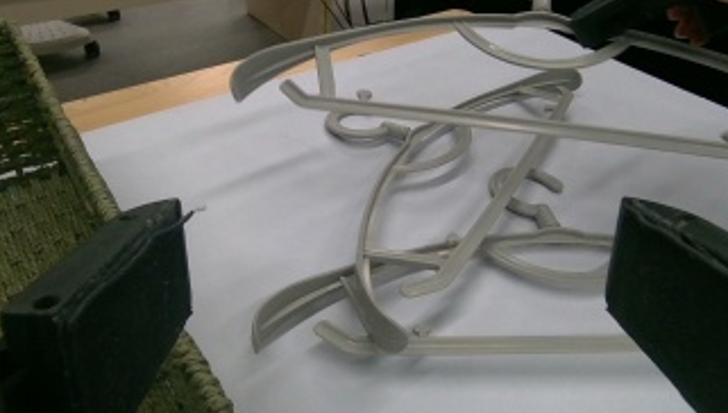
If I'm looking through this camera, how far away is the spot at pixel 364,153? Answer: Looks like 427 mm.
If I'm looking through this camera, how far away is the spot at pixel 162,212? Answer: Looks like 85 mm.
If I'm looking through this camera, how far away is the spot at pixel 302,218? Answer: Looks like 359 mm.
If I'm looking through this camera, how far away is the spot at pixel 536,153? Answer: Looks like 407 mm.
